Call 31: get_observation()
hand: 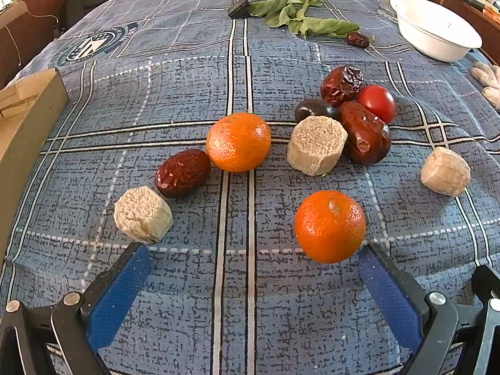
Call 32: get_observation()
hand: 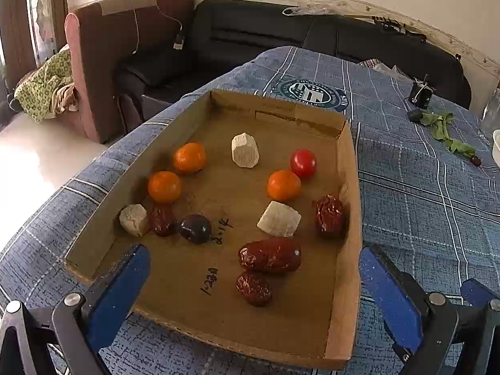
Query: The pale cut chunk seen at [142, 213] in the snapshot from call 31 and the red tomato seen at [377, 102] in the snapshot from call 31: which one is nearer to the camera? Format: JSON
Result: {"result": "pale cut chunk"}
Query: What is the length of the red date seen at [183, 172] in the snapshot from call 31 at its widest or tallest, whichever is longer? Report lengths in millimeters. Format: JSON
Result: {"result_mm": 31}
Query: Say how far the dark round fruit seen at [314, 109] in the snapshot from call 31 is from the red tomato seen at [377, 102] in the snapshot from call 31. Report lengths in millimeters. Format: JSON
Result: {"result_mm": 47}
